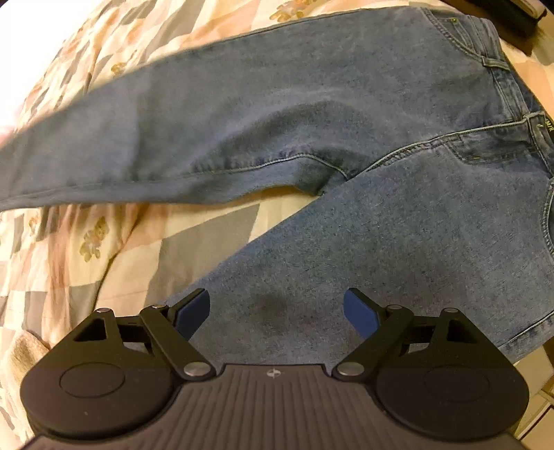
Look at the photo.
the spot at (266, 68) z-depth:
266 millimeters.
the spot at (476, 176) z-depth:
178 millimeters.
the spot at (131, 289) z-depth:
300 millimeters.
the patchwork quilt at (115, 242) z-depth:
322 millimeters.
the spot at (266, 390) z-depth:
52 millimeters.
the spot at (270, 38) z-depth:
268 millimeters.
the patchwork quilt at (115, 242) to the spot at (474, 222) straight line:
426 millimeters.
